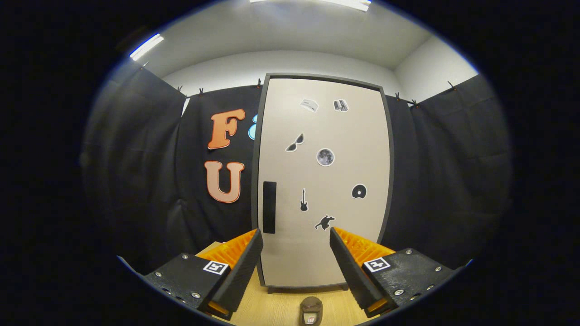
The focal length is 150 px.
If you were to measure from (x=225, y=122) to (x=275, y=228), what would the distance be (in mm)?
894

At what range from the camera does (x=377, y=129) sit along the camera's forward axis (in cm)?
35.1

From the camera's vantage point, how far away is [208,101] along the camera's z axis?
0.95 m

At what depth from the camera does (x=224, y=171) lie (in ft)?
2.80

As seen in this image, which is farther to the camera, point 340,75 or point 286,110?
point 340,75

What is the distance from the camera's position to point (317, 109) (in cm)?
35.3

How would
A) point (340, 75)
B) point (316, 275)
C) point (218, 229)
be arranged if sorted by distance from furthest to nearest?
point (340, 75) > point (218, 229) > point (316, 275)

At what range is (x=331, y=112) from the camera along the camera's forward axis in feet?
1.16

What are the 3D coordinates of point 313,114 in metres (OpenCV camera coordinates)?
(0.050, -0.158, 0.352)

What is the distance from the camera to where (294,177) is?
345 mm

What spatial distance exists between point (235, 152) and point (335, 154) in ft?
2.30

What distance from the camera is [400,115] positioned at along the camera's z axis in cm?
90.5

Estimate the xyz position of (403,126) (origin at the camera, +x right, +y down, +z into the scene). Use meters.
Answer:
(0.871, -0.393, 0.899)

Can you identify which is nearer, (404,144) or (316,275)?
(316,275)

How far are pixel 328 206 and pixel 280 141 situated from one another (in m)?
0.21

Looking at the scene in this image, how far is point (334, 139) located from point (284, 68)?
137.7 cm

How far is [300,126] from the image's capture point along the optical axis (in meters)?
0.35
